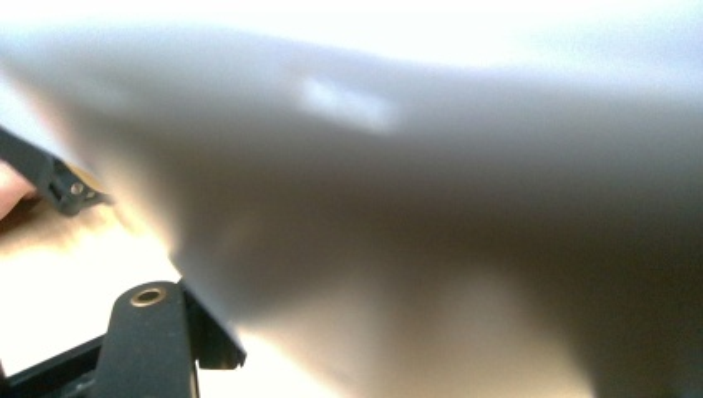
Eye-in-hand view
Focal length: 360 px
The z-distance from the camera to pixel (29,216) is 24.0 cm.
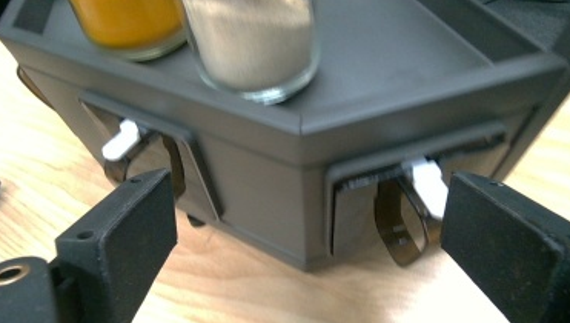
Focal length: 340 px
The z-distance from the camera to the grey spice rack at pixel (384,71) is 17.7 cm.
